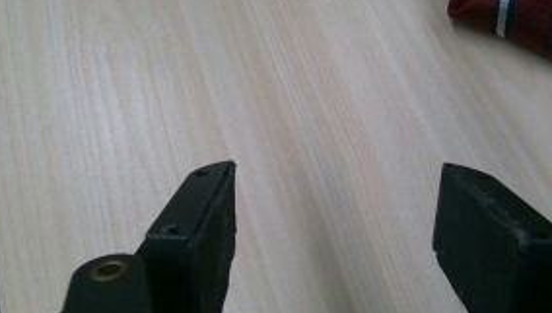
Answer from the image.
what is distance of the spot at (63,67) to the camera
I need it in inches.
7.9 inches

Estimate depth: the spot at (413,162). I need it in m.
0.172 metres

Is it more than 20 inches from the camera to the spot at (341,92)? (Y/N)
N

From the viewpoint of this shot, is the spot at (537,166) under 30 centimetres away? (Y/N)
Y

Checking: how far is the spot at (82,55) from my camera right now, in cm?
20.1 centimetres

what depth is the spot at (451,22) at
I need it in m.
0.188 metres

